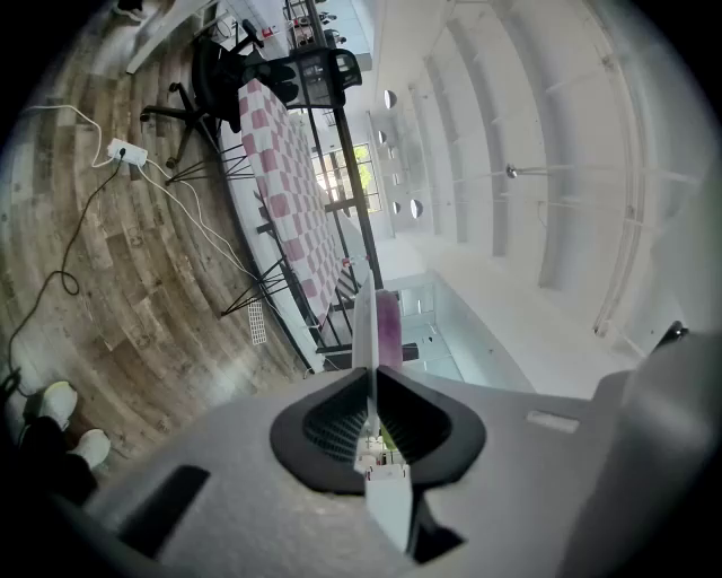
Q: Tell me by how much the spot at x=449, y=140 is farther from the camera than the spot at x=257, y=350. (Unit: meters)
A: 2.25 m
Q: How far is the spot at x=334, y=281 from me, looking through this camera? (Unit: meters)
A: 1.08 m
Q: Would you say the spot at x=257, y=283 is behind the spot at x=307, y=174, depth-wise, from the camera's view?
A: Yes
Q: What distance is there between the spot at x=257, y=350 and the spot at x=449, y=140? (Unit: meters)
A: 5.95 m
